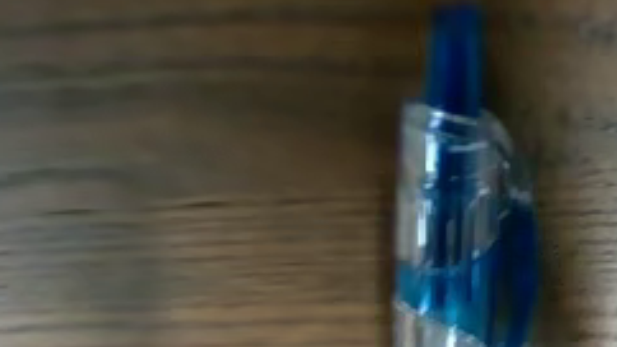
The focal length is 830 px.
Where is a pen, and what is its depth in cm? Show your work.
Location: (455, 343)
Edge pixels: (396, 325), (528, 328)
Span in pixels = sqrt((528 - 396)^2 + (328 - 325)^2) = 132 px
Physical span ≈ 1.6 cm
Distance from the camera = focal length * physical span / span in pixels = 830 * 1.6 / 132 = 10.1 cm
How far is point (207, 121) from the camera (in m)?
0.098
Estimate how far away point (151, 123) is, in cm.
9.9
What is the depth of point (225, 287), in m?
0.107
